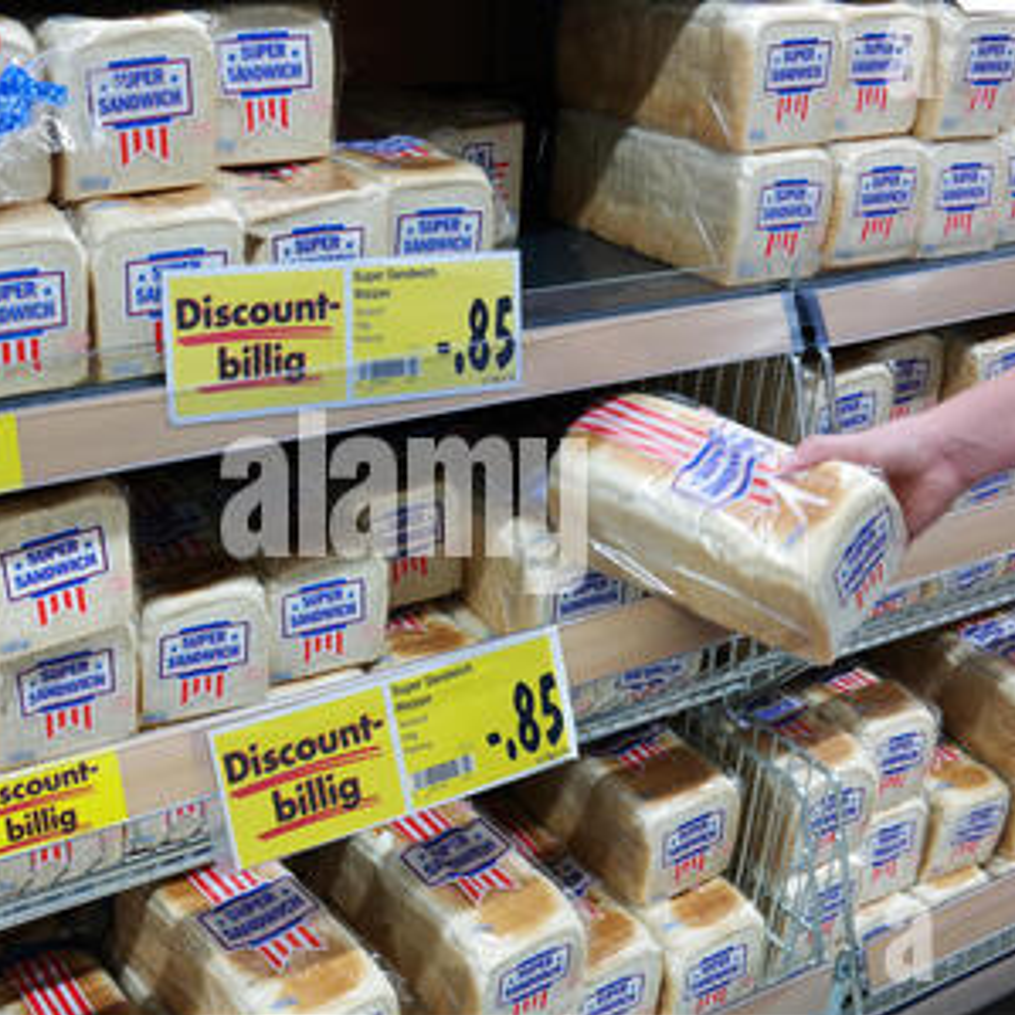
open gripper how much for the packaged bread loaf at (734,524), in m? Number only. 0.11
